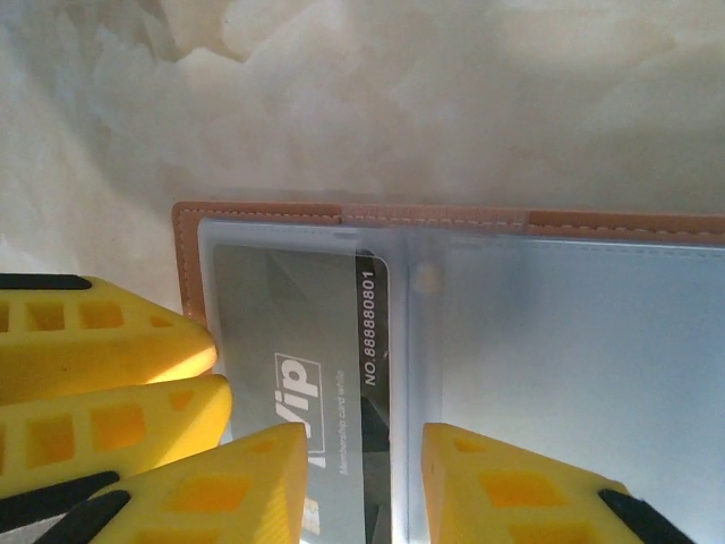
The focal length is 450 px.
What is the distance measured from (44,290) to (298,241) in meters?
0.068

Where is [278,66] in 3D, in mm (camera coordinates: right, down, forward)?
(-21, -53, 112)

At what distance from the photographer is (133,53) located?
0.446 ft

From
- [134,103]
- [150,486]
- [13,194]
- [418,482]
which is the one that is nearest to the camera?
[150,486]

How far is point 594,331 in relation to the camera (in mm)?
87

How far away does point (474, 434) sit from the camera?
83mm

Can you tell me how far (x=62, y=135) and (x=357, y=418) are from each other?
0.151 m

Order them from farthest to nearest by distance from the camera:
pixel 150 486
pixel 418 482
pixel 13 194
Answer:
pixel 13 194 → pixel 418 482 → pixel 150 486

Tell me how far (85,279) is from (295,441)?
8.2cm

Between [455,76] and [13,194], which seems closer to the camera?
[455,76]

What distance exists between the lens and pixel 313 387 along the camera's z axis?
114 mm

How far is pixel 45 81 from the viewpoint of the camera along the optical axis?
16.1 cm

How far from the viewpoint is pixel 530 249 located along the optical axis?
0.297ft

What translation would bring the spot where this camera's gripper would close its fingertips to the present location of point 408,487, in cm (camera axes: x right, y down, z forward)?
(1.1, 1.7, 1.6)

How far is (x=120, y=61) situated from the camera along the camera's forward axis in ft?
0.458

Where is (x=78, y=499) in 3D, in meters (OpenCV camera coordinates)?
(-0.051, 0.040, 0.079)

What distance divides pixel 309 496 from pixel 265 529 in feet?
0.236

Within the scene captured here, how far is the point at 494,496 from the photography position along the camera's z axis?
0.225ft

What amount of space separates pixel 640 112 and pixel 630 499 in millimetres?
63

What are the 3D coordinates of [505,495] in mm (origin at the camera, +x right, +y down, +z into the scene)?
(23, 35, 70)

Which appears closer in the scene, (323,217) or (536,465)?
(536,465)

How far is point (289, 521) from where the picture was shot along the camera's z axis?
2.96 inches

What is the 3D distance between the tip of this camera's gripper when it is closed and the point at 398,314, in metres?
0.029

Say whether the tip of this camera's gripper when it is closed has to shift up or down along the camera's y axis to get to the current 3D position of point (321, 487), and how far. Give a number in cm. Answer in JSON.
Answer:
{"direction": "down", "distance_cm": 2.3}

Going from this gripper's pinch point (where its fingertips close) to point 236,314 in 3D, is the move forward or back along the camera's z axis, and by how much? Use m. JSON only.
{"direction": "forward", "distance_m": 0.030}

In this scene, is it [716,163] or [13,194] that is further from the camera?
[13,194]
